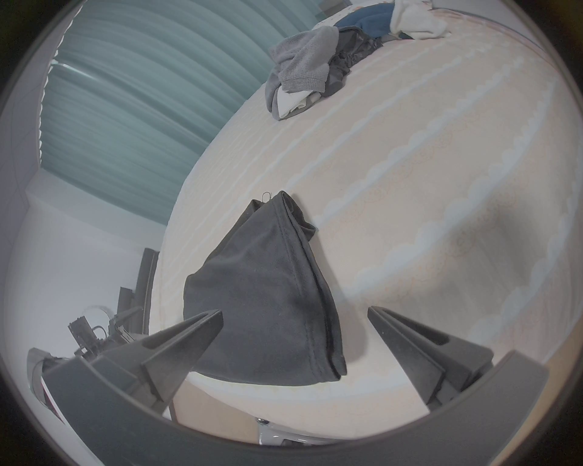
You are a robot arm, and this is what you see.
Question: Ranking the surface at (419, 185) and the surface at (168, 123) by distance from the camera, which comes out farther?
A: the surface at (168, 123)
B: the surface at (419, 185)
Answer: A

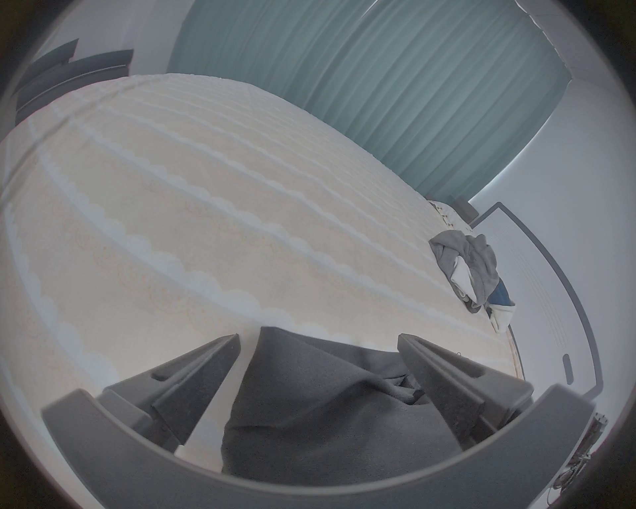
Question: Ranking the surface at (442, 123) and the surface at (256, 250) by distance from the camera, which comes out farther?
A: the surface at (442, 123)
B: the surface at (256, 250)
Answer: A

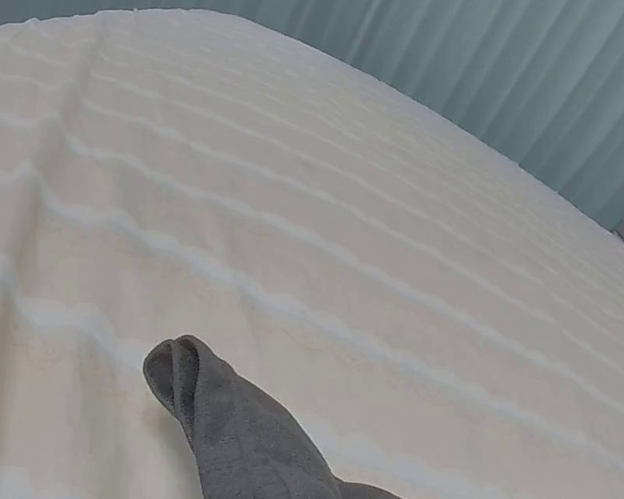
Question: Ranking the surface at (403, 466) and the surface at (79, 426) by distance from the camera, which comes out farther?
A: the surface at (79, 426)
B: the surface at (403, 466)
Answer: B

